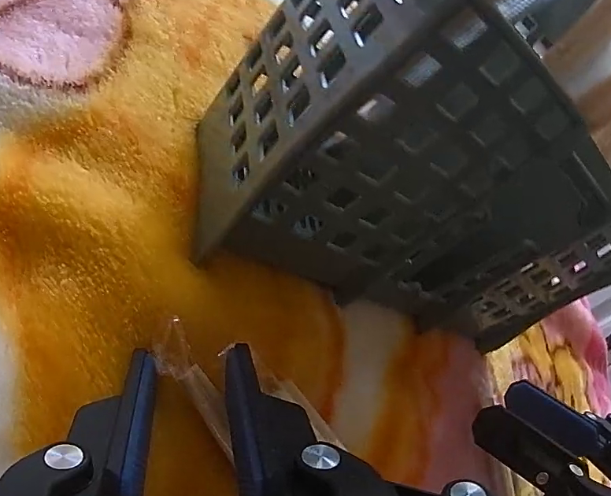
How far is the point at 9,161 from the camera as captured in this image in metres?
0.112

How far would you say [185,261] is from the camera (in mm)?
138

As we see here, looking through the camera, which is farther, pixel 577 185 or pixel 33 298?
pixel 577 185

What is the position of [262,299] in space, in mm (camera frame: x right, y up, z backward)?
(-13, -16, -151)

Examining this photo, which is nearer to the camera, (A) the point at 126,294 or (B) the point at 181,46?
(A) the point at 126,294

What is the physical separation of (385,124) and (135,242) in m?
0.074

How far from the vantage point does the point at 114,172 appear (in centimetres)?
13.7

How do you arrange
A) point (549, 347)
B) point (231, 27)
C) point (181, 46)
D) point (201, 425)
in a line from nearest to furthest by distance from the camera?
1. point (201, 425)
2. point (181, 46)
3. point (231, 27)
4. point (549, 347)

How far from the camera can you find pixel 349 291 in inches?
6.84

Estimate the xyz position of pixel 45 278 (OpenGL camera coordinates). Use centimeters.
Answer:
(-6.3, -0.7, -10.5)

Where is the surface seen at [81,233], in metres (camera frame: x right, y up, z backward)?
(-0.059, 0.004, -0.118)

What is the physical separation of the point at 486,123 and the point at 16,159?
0.125 m

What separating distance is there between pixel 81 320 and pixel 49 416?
2.6cm

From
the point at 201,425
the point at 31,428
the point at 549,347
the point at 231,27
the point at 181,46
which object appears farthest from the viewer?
the point at 549,347

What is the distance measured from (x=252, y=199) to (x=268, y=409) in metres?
0.056

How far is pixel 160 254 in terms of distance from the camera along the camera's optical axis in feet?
0.437

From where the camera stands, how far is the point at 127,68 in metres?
0.166

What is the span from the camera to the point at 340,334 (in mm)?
167

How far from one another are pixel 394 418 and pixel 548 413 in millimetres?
88

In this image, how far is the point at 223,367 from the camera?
128 mm

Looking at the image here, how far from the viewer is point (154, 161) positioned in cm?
15.0

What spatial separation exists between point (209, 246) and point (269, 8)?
210 mm

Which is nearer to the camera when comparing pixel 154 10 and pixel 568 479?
pixel 568 479
